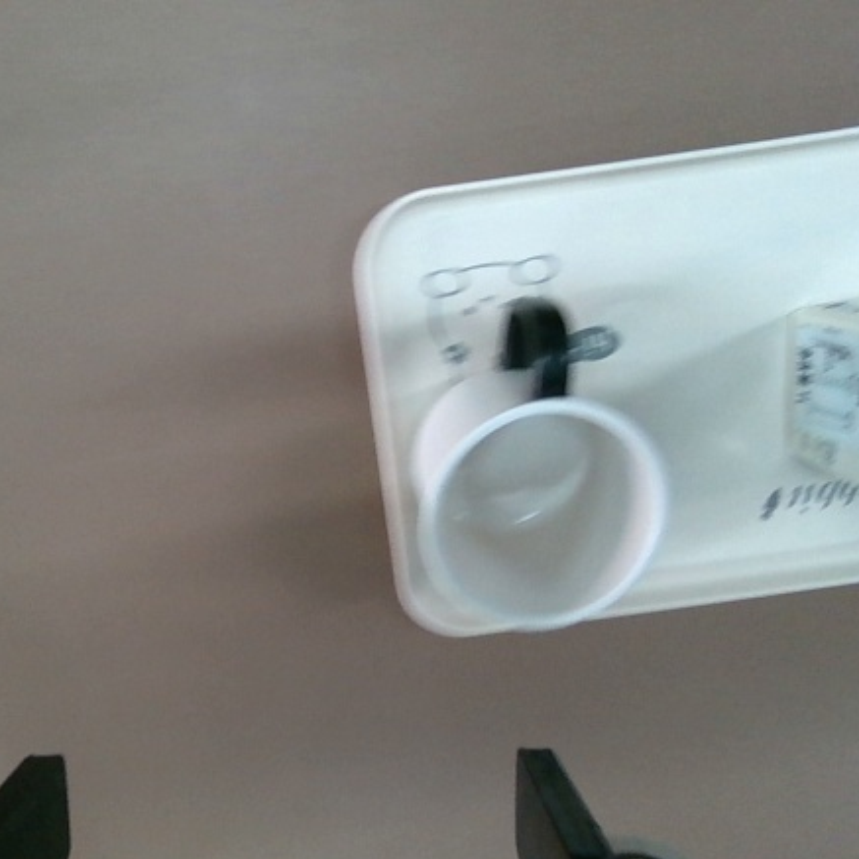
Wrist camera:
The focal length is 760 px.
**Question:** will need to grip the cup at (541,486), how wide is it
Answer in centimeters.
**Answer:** 11.4 centimeters

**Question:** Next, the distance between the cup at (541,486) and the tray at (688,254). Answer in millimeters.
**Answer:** 126 millimeters

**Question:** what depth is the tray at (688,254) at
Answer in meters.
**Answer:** 0.343 meters

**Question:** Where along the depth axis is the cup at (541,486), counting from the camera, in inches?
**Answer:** 14.9 inches

